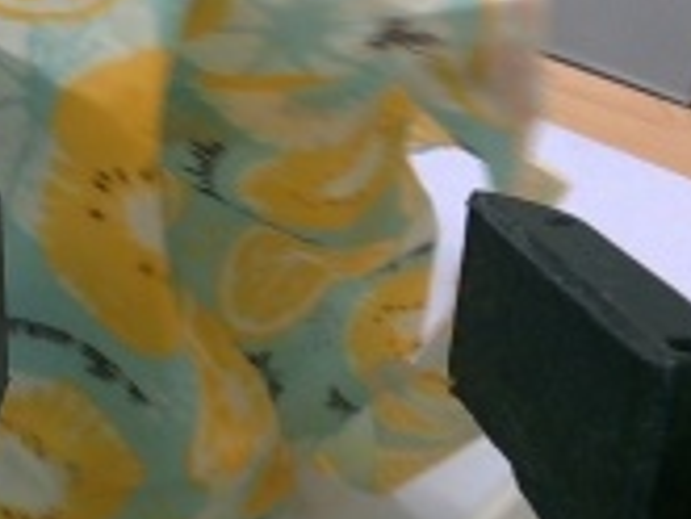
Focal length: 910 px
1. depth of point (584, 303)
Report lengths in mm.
86 millimetres.
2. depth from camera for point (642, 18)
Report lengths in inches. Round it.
It's about 60 inches away.
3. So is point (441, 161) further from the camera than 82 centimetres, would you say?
No
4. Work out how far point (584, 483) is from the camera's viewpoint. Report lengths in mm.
Looks like 86 millimetres.
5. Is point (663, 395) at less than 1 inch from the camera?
No
